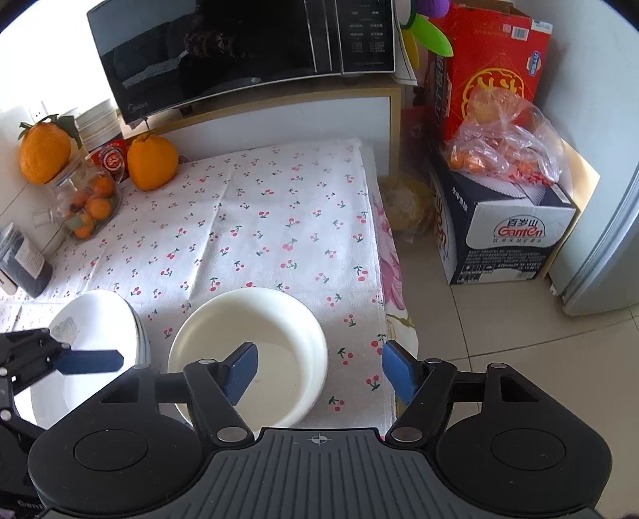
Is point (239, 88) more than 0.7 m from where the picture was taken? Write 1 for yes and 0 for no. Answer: 0
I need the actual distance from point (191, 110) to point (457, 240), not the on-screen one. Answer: About 0.568 m.
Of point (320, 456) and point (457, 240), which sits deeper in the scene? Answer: Point (457, 240).
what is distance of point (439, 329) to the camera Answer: About 0.571 m.
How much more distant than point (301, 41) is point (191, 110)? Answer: About 0.134 m.
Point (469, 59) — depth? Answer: About 0.378 m.
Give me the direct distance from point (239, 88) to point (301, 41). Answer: About 0.115 m.
